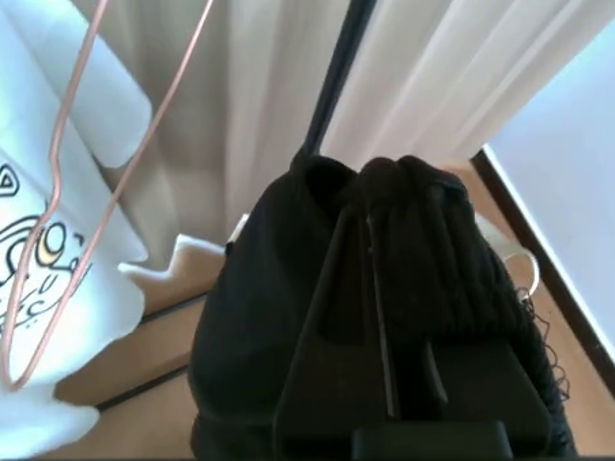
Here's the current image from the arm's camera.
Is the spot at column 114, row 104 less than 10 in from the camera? Nope
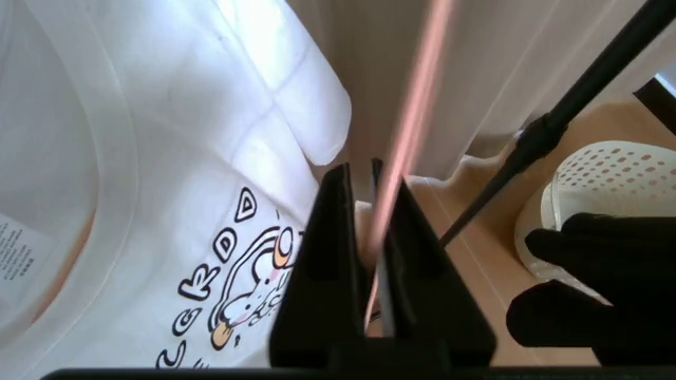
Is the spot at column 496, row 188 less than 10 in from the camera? Nope
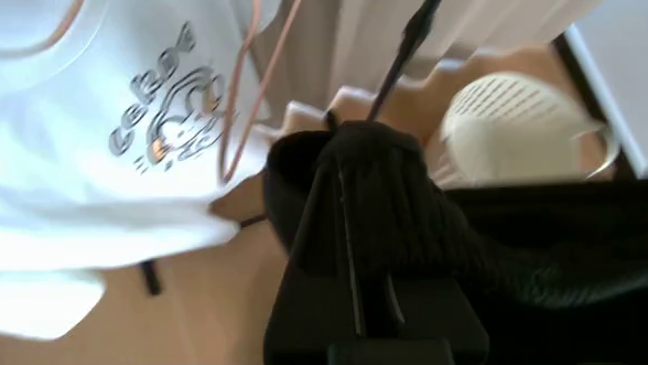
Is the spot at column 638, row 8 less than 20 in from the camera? Nope
